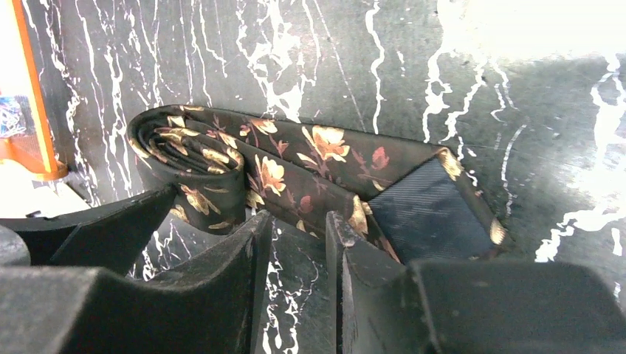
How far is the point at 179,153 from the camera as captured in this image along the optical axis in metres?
0.236

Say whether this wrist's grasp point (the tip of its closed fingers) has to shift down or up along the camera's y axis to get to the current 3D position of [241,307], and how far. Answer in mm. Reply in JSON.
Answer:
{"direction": "down", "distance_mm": 21}

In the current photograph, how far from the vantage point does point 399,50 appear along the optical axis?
15.7 centimetres

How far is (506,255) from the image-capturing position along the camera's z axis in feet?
0.501

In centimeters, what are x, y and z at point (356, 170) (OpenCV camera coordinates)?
(2.4, -0.5, 18.1)

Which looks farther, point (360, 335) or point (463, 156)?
point (463, 156)

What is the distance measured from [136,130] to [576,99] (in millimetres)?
254

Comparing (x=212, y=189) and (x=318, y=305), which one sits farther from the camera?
(x=318, y=305)

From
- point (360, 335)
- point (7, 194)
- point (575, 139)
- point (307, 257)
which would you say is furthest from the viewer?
point (7, 194)

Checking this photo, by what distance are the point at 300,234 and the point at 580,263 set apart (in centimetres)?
15.5

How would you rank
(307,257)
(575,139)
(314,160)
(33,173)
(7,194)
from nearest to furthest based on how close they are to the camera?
(575,139) → (314,160) → (307,257) → (33,173) → (7,194)

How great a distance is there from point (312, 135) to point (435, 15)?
0.288 feet

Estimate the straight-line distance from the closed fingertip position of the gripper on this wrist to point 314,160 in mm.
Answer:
56

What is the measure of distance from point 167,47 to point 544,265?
28.8cm

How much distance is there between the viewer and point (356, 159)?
179 mm

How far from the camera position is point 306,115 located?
19.9 centimetres

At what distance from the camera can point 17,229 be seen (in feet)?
0.458

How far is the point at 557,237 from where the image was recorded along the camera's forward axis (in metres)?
0.140

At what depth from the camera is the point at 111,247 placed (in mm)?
188

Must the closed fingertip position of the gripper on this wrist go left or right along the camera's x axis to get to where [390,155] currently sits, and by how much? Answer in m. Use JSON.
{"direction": "right", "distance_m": 0.048}

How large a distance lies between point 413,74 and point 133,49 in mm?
257

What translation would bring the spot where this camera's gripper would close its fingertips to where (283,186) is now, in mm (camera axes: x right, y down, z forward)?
(-12, -14, 61)

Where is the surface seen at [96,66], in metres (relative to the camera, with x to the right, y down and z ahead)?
(-0.227, -0.120, 0.331)

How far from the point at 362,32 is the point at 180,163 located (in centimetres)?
14.9

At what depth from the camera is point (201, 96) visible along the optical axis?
0.819 ft

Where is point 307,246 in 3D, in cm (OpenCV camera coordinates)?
(-0.4, 4.7, 22.9)

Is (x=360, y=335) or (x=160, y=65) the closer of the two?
(x=360, y=335)
